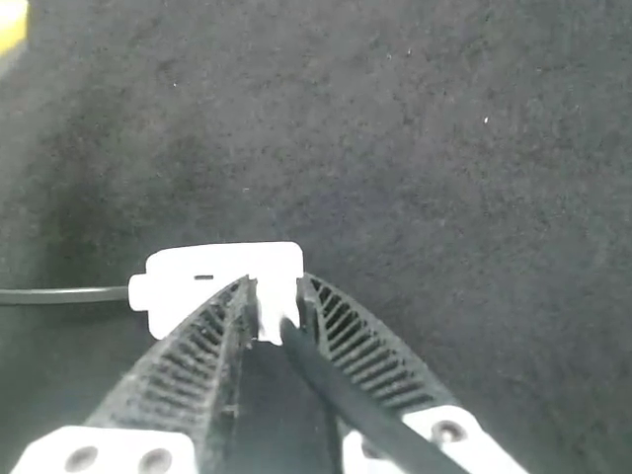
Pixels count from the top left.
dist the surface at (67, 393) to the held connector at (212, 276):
6.6 centimetres
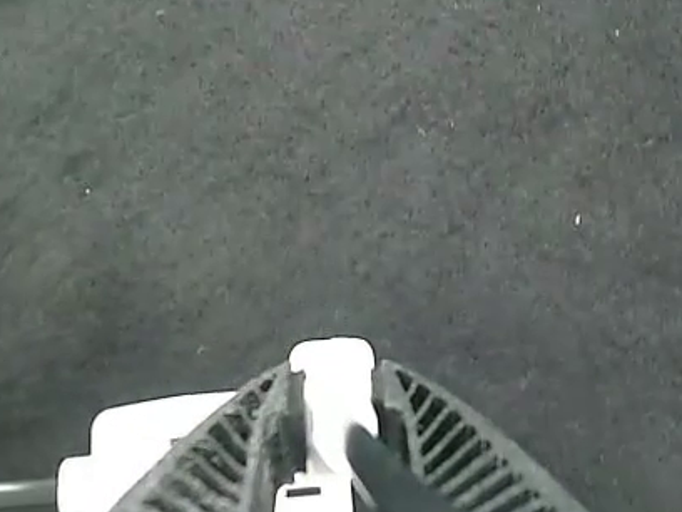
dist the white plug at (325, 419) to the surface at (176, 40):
11.2 centimetres
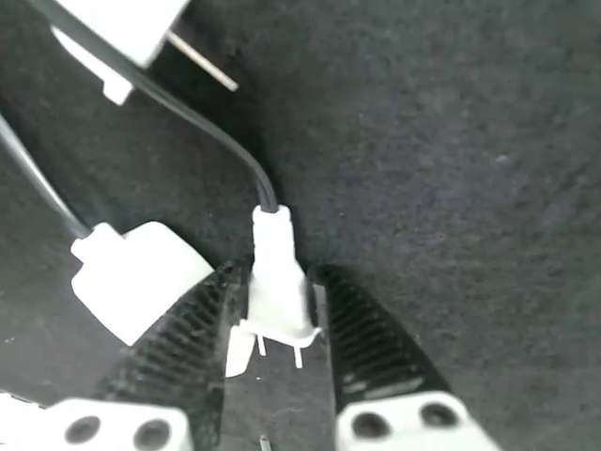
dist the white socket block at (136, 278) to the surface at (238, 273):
2.8 centimetres
